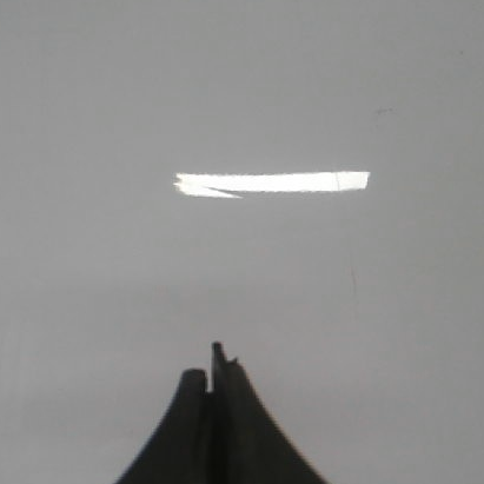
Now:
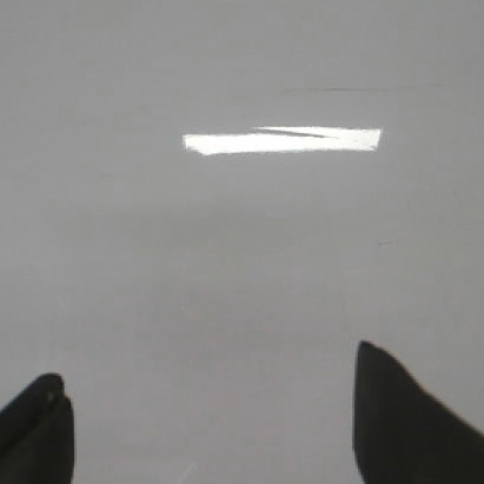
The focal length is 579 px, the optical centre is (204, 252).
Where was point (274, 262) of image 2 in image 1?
[261, 132]
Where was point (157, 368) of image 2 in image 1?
[124, 256]
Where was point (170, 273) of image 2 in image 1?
[141, 145]
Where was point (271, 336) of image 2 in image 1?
[256, 219]
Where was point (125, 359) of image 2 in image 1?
[87, 246]
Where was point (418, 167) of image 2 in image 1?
[422, 24]
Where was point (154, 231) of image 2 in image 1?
[125, 96]
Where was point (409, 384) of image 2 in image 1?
on the gripper
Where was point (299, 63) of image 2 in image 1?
out of view
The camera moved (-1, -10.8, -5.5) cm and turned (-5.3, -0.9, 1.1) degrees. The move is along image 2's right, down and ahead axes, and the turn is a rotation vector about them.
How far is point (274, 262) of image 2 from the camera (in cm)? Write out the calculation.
In image 1: (261, 132)
Lens distortion: small
With the camera's turn undone = (261, 132) rotated by (5.3, 0.9, -1.1) degrees = (269, 73)
Shift in y = 73 − 262 = -189 px
Pixels from centre = 73 − 252 = -179 px
Depth = (focal length × move down − pixels from centre × move ahead) ÷ shift = (579 × (-10.8) − (-179) × (-5.5)) ÷ (-189) = (-6253.2 − 984.5) ÷ (-189) = -7237.7 ÷ (-189) = 38.3 cm
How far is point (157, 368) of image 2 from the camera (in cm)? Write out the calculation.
In image 1: (124, 256)
Lens distortion: small
With the camera's turn undone = (124, 256) rotated by (5.3, 0.9, -1.1) degrees = (133, 204)
Shift in y = 204 − 368 = -164 px
Pixels from centre = 204 − 252 = -48 px
Depth = (focal length × move down − pixels from centre × move ahead) ÷ shift = (579 × (-10.8) − (-48) × (-5.5)) ÷ (-164) = (-6253.2 − 264) ÷ (-164) = -6517.2 ÷ (-164) = 39.7 cm
